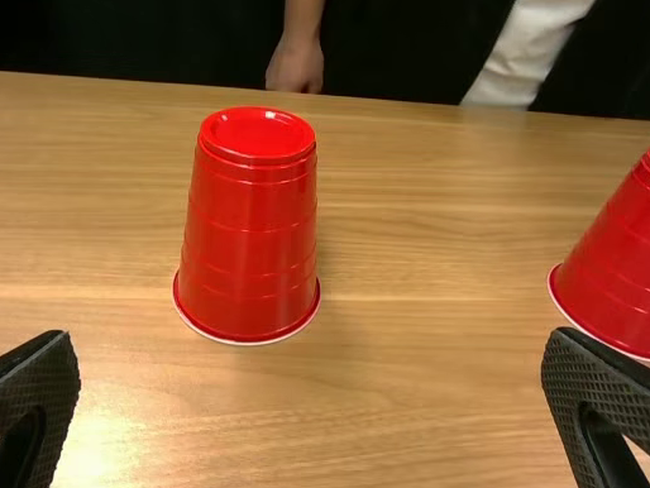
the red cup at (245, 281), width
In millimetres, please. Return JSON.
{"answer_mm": 69}
